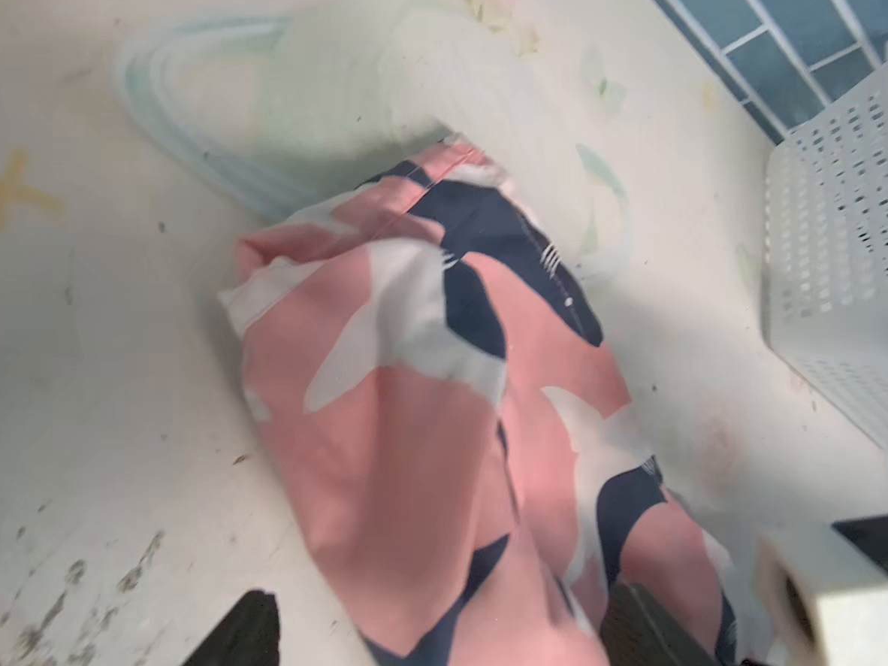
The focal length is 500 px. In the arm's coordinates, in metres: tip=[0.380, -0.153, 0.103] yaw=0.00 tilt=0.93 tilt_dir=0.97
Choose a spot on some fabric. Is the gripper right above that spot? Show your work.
Fabric: at (498, 546)
Going straight down, the gripper lands at: (279, 519)
Error right in the image ≈ 0.045 m
Error up in the image ≈ -0.004 m
Image right, in the arm's axes = (cos(yaw), sin(yaw)) = (cos(0.00), sin(0.00)) = (1.000, 0.000)
Image up, in the arm's axes = (-sin(yaw), cos(yaw)) = (0.000, 1.000)
Move = error right · image right + error up · image up = 0.045 · (1.000, 0.000) + (-0.004) · (0.000, 1.000) = (0.045, -0.004) m
Target = tip + move = (0.380, -0.153) + (0.045, -0.004) = (0.425, -0.157) m
Length of the move = √(0.045² + (-0.004)²) = 0.045 m
Lined up (within 0.02 m)? 0.045 ≥ 0.02, so no
